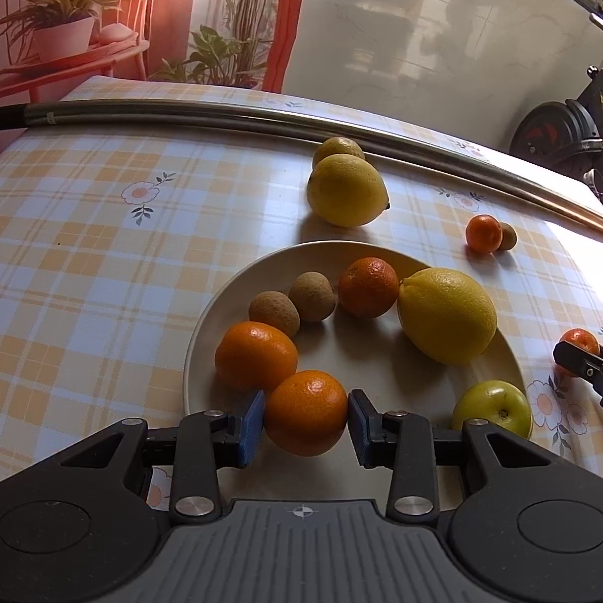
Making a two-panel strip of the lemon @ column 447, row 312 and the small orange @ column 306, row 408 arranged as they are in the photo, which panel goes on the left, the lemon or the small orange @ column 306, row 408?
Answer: the small orange
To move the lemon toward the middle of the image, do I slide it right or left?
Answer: left
